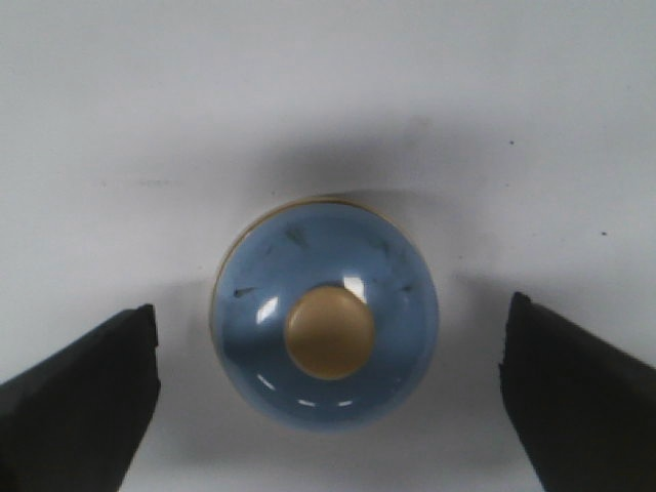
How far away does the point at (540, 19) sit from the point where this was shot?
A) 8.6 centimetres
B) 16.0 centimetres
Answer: B
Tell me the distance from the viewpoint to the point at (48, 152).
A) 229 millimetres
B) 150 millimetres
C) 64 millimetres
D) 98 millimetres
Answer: B
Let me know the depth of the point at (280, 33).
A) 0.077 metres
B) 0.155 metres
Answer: B
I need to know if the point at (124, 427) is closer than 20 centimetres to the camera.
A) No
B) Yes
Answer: B
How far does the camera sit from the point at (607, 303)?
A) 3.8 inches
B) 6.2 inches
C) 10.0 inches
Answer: B
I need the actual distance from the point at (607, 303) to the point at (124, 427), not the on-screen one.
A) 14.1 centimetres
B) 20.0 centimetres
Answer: A
